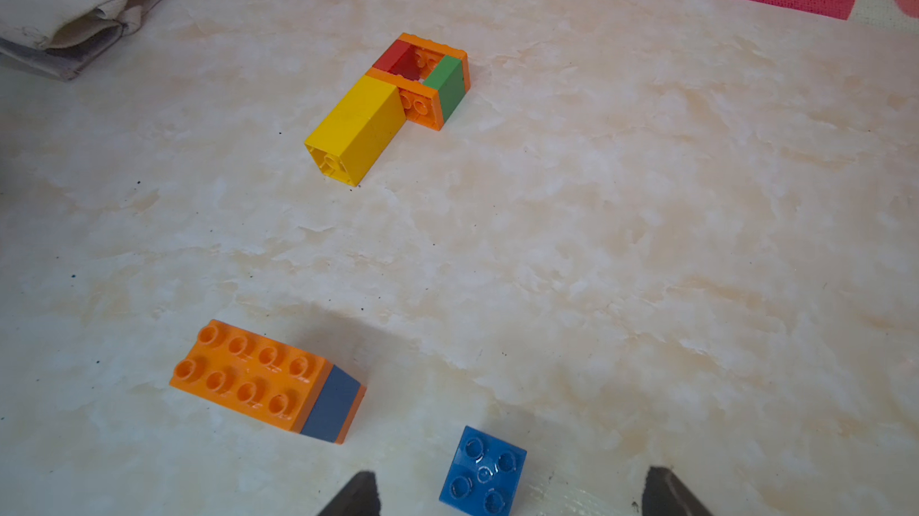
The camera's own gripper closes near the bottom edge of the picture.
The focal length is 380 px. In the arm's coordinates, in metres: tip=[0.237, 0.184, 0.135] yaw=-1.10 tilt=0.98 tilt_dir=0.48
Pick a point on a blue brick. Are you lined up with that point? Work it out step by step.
Blue brick: at (484, 476)
Spot straight below the gripper: (511, 501)
Error right in the picture ≈ -0.012 m
Error up in the picture ≈ 0.009 m
Picture right, in the arm's axes = (cos(yaw), sin(yaw)) = (cos(-1.10), sin(-1.10)) = (0.454, -0.891)
Picture up, in the arm's axes = (-sin(yaw), cos(yaw)) = (0.891, 0.454)
Move = error right × picture right + error up × picture up = -0.012 × (0.454, -0.891) + 0.009 × (0.891, 0.454) = (0.003, 0.015) m
New position = tip + move = (0.237, 0.184) + (0.003, 0.015) = (0.240, 0.199) m
Length of the move = √(0.003² + 0.015²) = 0.015 m
Lined up (within 0.02 m)? 0.015 < 0.02, so yes
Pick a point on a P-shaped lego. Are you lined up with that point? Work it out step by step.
P-shaped lego: at (390, 104)
Spot straight below the gripper: (511, 501)
Error right in the picture ≈ -0.100 m
Error up in the picture ≈ 0.258 m
Picture right, in the arm's axes = (cos(yaw), sin(yaw)) = (cos(-1.10), sin(-1.10)) = (0.454, -0.891)
Picture up, in the arm's axes = (-sin(yaw), cos(yaw)) = (0.891, 0.454)
Move = error right × picture right + error up × picture up = -0.100 × (0.454, -0.891) + 0.258 × (0.891, 0.454) = (0.184, 0.206) m
New position = tip + move = (0.237, 0.184) + (0.184, 0.206) = (0.421, 0.390) m
Length of the move = √(0.184² + 0.206²) = 0.276 m
Lined up (within 0.02 m)? 0.276 ≥ 0.02, so no
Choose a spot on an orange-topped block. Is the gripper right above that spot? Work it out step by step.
Orange-topped block: at (263, 377)
Spot straight below the gripper: (511, 501)
Error right in the picture ≈ -0.116 m
Error up in the picture ≈ 0.044 m
Picture right, in the arm's axes = (cos(yaw), sin(yaw)) = (cos(-1.10), sin(-1.10)) = (0.454, -0.891)
Picture up, in the arm's axes = (-sin(yaw), cos(yaw)) = (0.891, 0.454)
Move = error right × picture right + error up × picture up = -0.116 × (0.454, -0.891) + 0.044 × (0.891, 0.454) = (-0.013, 0.123) m
New position = tip + move = (0.237, 0.184) + (-0.013, 0.123) = (0.224, 0.307) m
Length of the move = √((-0.013)² + 0.123²) = 0.124 m
Lined up (within 0.02 m)? 0.124 ≥ 0.02, so no
